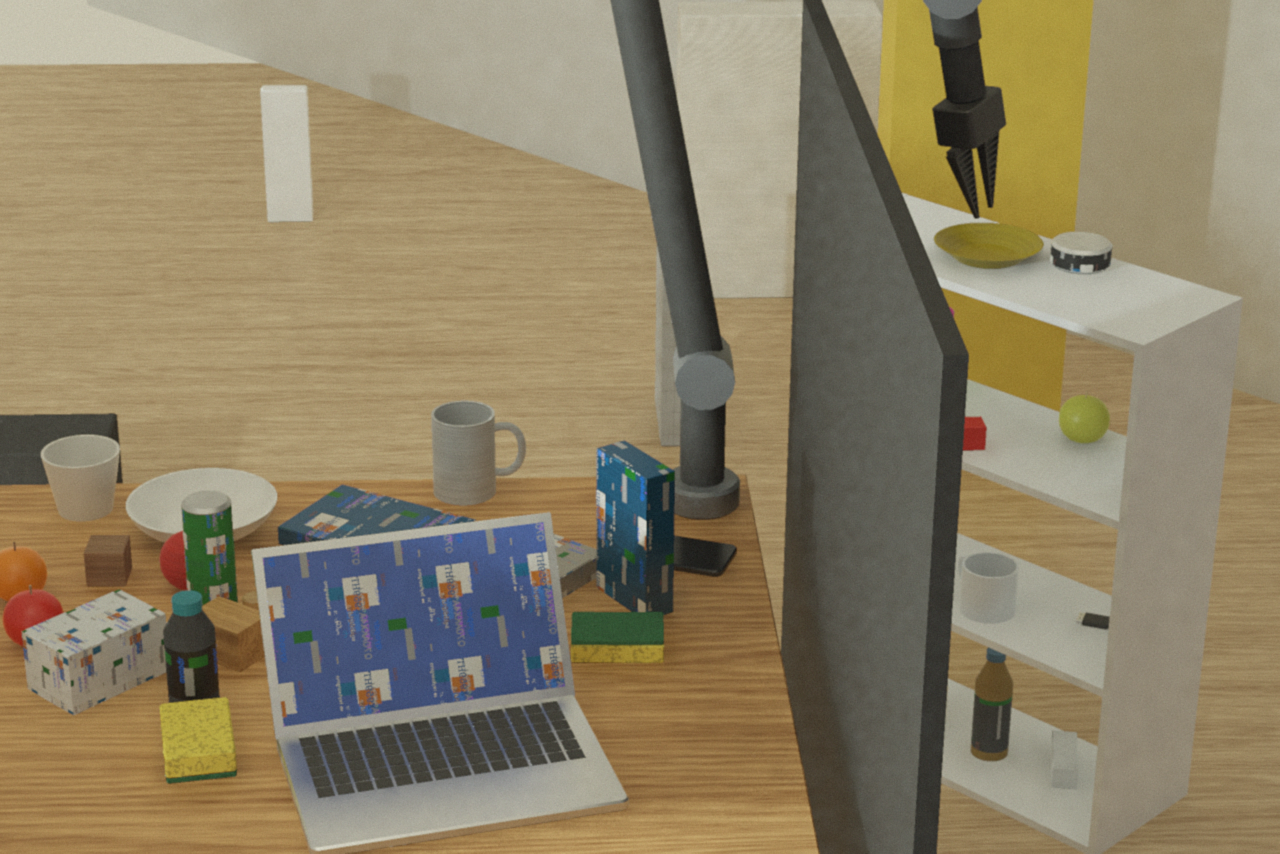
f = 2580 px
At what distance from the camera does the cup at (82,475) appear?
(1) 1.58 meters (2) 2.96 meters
(2) 2.96 meters
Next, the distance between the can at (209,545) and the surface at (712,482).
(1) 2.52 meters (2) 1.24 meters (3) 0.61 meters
(3) 0.61 meters
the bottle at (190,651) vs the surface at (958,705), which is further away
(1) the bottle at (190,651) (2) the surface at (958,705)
(2) the surface at (958,705)
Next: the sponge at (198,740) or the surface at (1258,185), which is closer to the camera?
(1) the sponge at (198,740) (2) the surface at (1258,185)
(1) the sponge at (198,740)
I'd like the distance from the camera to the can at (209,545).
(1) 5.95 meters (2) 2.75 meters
(2) 2.75 meters
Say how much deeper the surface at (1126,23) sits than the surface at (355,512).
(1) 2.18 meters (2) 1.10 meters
(1) 2.18 meters
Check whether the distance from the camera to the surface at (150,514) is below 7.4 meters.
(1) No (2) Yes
(2) Yes
